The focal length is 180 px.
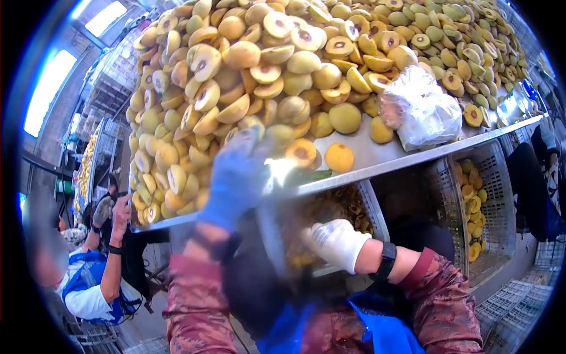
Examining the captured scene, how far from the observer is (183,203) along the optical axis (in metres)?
0.40

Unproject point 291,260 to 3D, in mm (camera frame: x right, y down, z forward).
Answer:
(-26, 268, 572)

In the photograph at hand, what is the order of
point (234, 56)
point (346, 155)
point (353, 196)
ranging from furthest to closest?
point (353, 196), point (346, 155), point (234, 56)

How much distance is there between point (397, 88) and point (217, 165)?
1.126 ft

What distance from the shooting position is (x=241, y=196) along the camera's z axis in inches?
9.94

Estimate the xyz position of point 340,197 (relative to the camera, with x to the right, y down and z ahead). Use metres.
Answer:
(0.147, 0.060, 0.637)

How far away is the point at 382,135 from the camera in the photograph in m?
0.36

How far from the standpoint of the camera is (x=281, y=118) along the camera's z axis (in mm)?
362

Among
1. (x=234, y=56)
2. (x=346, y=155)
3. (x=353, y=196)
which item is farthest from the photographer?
(x=353, y=196)

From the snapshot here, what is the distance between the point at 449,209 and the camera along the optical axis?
0.49 metres

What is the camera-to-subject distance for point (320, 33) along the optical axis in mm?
306

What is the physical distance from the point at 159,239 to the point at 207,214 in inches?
28.32

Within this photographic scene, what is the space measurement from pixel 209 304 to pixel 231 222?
0.13m

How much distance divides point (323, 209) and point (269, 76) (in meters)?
0.49

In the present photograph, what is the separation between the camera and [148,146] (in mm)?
359

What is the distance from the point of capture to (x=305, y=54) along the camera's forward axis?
0.30 m

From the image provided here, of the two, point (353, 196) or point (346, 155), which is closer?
point (346, 155)

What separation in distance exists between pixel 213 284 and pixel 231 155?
7.76 inches

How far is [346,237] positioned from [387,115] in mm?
256

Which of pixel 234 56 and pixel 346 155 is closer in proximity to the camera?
pixel 234 56

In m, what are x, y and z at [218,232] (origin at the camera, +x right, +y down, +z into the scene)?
(-0.118, 0.076, 0.241)

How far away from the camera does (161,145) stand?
0.39m
